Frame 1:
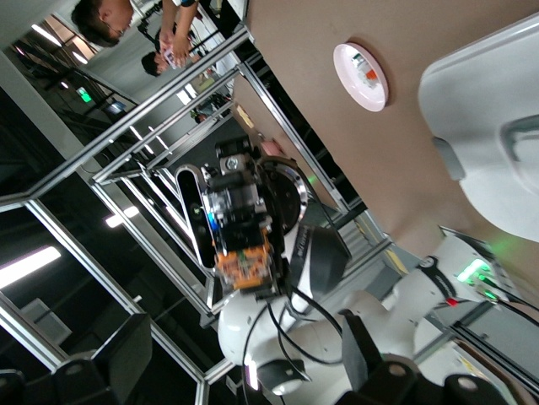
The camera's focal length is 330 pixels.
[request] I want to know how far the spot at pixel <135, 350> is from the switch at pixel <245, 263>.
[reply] 139 millimeters
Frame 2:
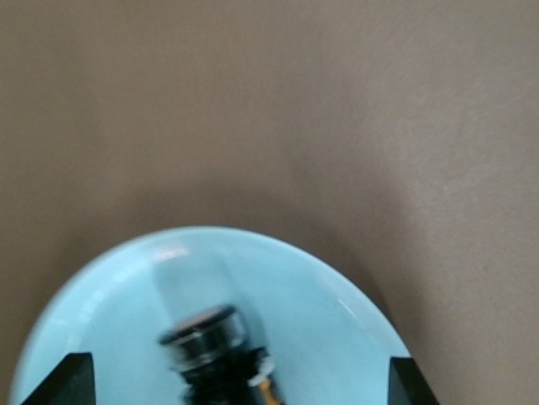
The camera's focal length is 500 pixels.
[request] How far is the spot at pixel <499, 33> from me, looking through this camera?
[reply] 206 millimeters
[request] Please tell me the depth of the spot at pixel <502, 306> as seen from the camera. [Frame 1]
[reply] 882 millimeters
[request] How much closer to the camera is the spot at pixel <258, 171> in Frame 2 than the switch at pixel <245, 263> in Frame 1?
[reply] 40 millimeters
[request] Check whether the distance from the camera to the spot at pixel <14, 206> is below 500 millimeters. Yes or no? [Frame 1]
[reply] no
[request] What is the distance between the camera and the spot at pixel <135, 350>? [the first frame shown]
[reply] 132 millimeters
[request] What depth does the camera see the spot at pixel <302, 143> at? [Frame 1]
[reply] 2178 millimeters
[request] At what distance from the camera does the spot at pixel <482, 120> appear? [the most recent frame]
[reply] 208 millimeters
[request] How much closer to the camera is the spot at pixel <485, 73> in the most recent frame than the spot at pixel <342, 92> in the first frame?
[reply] 754 millimeters
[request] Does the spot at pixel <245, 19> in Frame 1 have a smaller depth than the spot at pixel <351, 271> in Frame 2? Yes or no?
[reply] no
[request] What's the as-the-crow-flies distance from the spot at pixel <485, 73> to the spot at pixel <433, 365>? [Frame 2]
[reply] 126 millimeters
